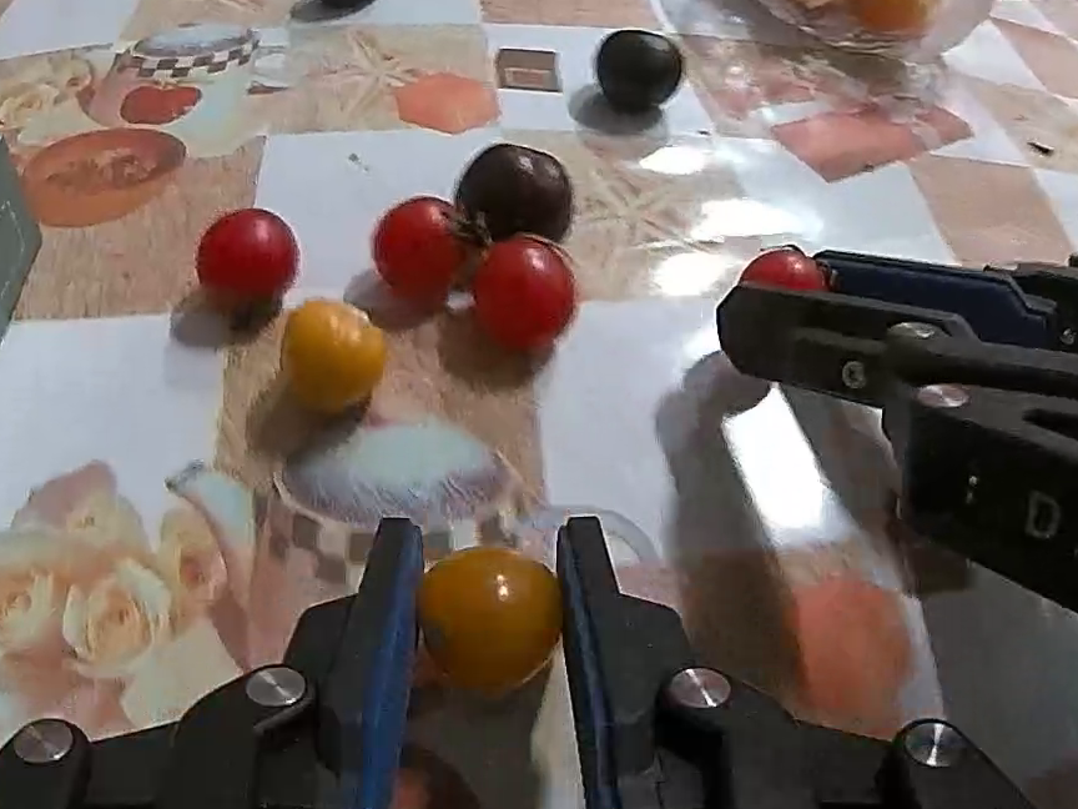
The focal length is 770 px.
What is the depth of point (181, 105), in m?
0.209
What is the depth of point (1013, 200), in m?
0.215
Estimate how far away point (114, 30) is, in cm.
23.7
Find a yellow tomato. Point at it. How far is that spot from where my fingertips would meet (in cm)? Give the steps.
Where the fingertips would meet: at (489, 544), depth ≈ 13.1 cm
Yellow tomato: at (333, 348), depth ≈ 14.0 cm
Ahead = object depth − fingertip depth = 14.0 − 13.1 = 0.9 cm
Right of the fingertips ≈ -2.9 cm
Down from the fingertips ≈ -3.4 cm
Distance = √(ahead² + right² + down²) = √(0.9² + (-2.9)² + (-3.4)²) = 4.6 cm
